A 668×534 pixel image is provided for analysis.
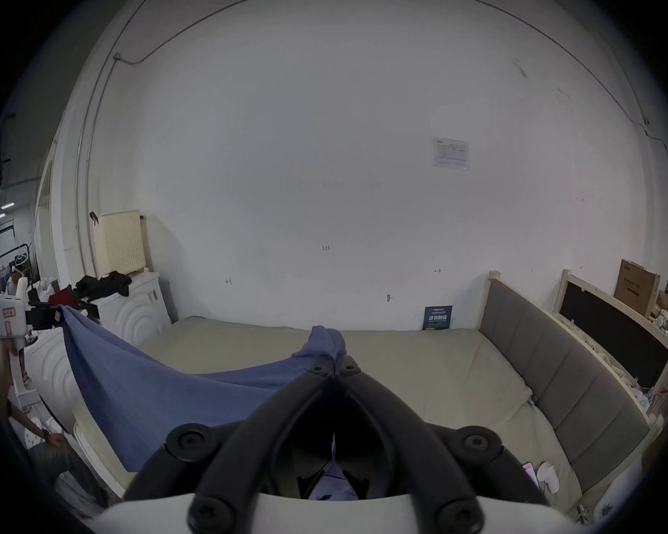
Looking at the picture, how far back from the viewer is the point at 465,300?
1.082 m

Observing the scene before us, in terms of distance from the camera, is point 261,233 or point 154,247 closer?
point 261,233

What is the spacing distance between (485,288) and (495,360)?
45.4 cm

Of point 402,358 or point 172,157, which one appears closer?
point 402,358

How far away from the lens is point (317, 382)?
0.273 ft

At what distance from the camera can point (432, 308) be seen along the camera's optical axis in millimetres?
1118

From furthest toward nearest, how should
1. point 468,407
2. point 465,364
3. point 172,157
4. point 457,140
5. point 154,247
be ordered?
point 154,247, point 172,157, point 457,140, point 465,364, point 468,407

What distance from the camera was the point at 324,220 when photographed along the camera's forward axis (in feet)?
3.487

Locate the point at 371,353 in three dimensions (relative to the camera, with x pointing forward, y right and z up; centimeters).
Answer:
(93.9, 18.2, -41.8)

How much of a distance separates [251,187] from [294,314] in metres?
0.784

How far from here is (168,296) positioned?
1.348m

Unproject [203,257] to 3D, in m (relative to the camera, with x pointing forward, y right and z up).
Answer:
(1.209, -0.865, 0.067)

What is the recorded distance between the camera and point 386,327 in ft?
3.877

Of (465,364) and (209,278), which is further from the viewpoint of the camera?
(209,278)

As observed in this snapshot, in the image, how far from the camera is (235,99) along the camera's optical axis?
2.980 feet

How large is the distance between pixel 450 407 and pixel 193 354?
120.7 centimetres

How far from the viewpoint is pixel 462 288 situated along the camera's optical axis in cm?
106.6

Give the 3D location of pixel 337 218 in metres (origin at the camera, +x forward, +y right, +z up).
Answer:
(1.052, 0.018, 0.249)

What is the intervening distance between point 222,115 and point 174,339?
4.613 feet

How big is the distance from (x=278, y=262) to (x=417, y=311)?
85.0 cm

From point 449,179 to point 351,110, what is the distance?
626 mm

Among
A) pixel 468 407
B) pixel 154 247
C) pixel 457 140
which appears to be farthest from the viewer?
pixel 154 247

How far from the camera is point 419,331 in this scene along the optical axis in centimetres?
108.8
